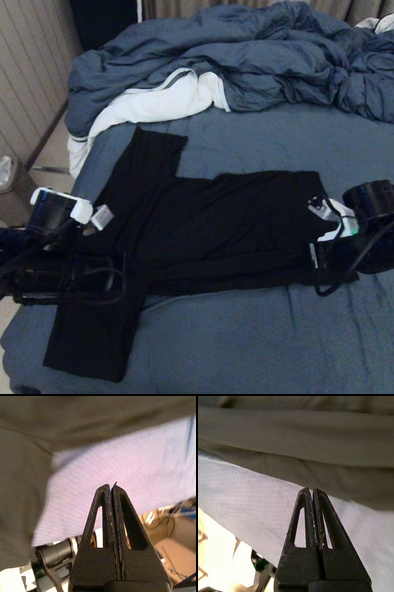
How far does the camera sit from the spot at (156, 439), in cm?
32.6 centimeters
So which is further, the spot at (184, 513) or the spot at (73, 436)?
the spot at (184, 513)
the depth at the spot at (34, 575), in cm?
70.2 centimeters
